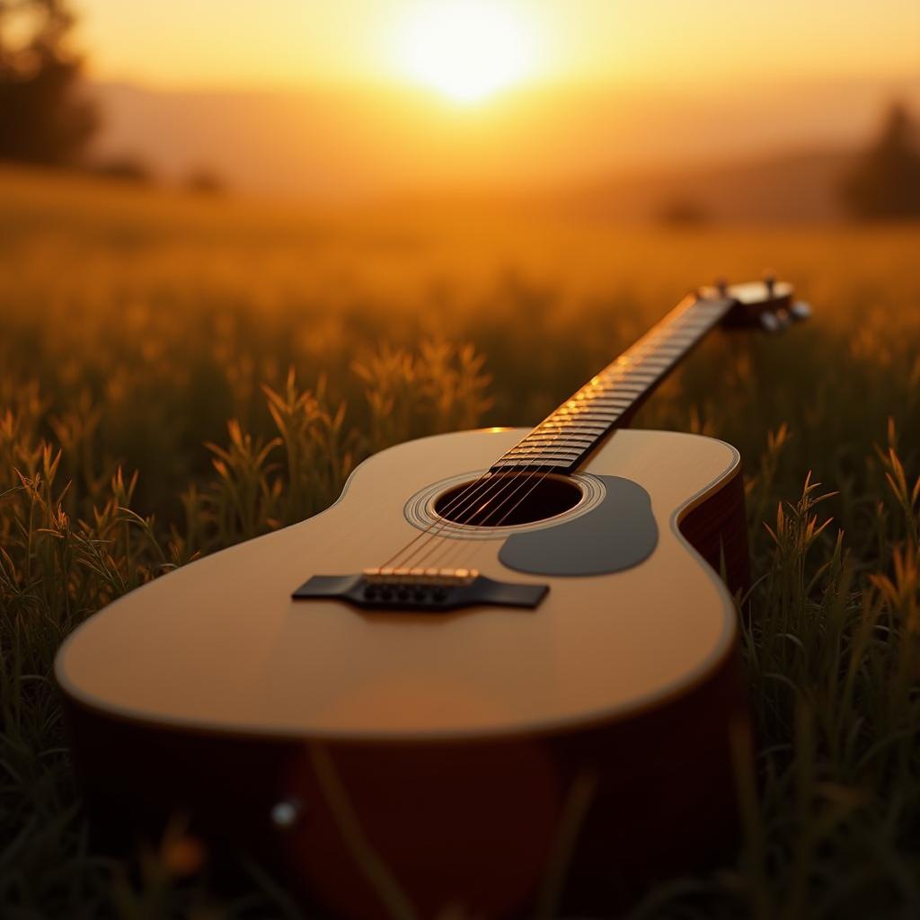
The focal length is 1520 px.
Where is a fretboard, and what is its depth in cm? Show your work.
Location: (614, 391)
Edge pixels: (493, 470), (725, 297)
Span in pixels = sqrt((725 - 493)^2 + (470 - 297)^2) = 289 px
Real span: about 26.0 cm
Distance from the camera = focal length * real span / span in pixels = 1520 * 26.0 / 289 = 136.7 cm
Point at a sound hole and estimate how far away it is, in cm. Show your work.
Location: (508, 500)
Edge pixels: (434, 508), (579, 491)
Span in pixels = sqrt((579 - 434)^2 + (508 - 491)^2) = 146 px
Real span: about 11.5 cm
Distance from the camera = focal length * real span / span in pixels = 1520 * 11.5 / 146 = 119.7 cm
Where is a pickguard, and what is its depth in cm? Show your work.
Location: (590, 536)
Edge pixels: (506, 566), (653, 516)
Span in pixels = sqrt((653 - 506)^2 + (566 - 516)^2) = 155 px
Real span: about 10.7 cm
Distance from the camera = focal length * real span / span in pixels = 1520 * 10.7 / 155 = 104.9 cm
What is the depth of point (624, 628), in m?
0.931
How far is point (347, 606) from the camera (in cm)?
98.9
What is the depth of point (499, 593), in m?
0.978
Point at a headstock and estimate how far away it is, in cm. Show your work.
Location: (759, 304)
Edge pixels: (699, 295), (810, 312)
Span in pixels = sqrt((810 - 699)^2 + (312 - 295)^2) = 112 px
Real span: about 12.7 cm
Distance from the camera = focal length * real span / span in pixels = 1520 * 12.7 / 112 = 172.4 cm
